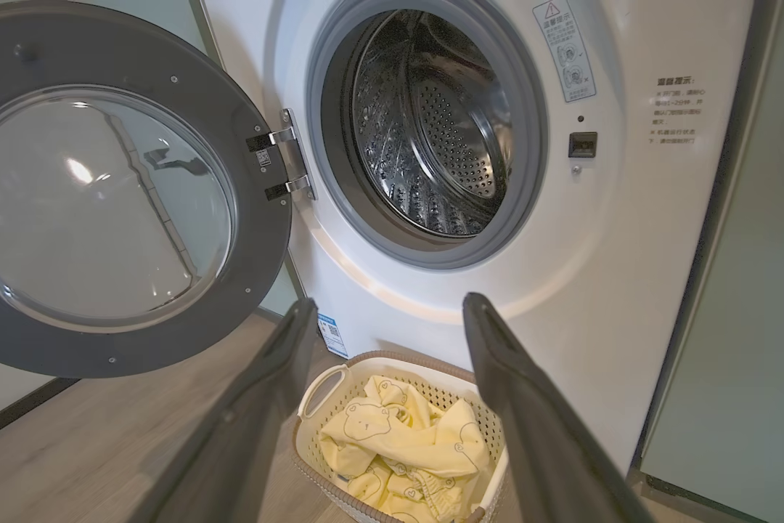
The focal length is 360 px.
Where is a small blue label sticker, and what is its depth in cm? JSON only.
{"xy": [329, 333], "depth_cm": 81.3}
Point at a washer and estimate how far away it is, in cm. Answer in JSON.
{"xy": [481, 157], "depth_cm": 75.7}
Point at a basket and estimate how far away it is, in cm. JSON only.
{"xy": [442, 382], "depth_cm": 59.3}
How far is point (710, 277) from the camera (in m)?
0.293
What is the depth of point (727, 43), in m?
0.216
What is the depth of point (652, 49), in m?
0.242
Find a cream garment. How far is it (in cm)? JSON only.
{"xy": [403, 447], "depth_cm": 50.4}
